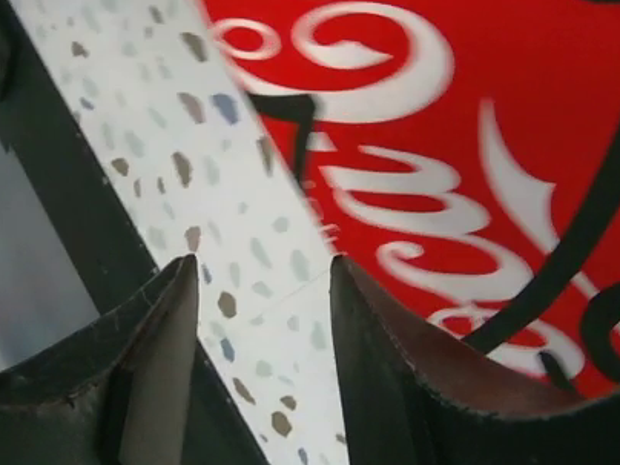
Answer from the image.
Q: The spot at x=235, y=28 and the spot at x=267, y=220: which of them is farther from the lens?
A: the spot at x=267, y=220
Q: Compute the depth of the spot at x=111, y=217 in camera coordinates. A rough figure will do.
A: 15 in
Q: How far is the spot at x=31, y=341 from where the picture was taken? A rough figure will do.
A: 24 in
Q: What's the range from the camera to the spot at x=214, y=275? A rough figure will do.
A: 13 in
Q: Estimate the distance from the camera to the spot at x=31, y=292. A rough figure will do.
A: 22 in
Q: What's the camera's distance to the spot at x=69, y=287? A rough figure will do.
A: 19 in
